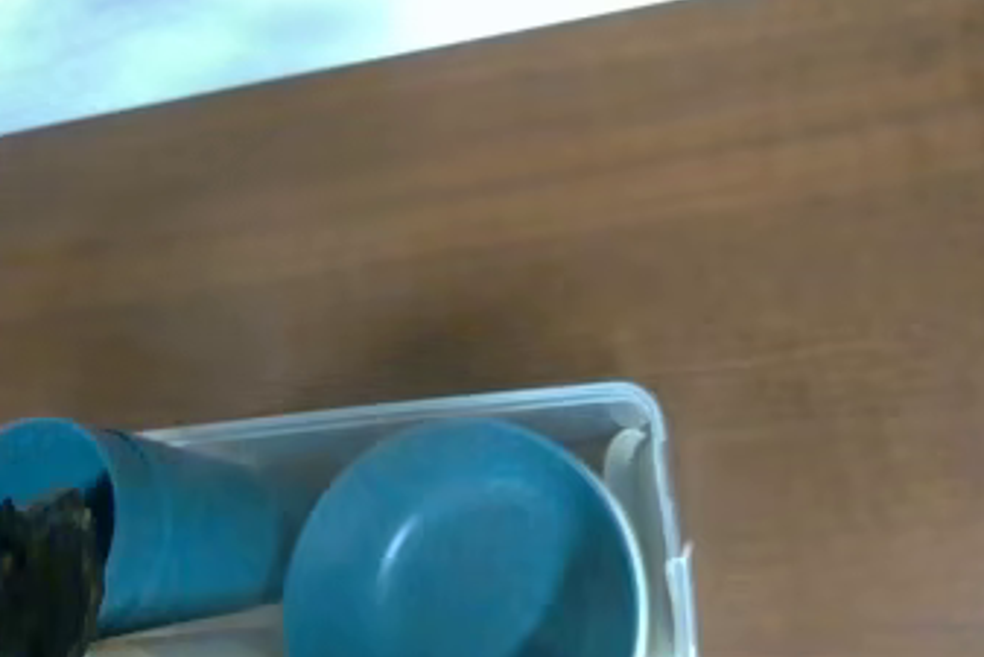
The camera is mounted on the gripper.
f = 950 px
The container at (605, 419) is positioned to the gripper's right.
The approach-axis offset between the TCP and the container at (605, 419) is 29.2 cm.
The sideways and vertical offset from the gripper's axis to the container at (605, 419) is 2.2 cm to the right and 21.2 cm down.
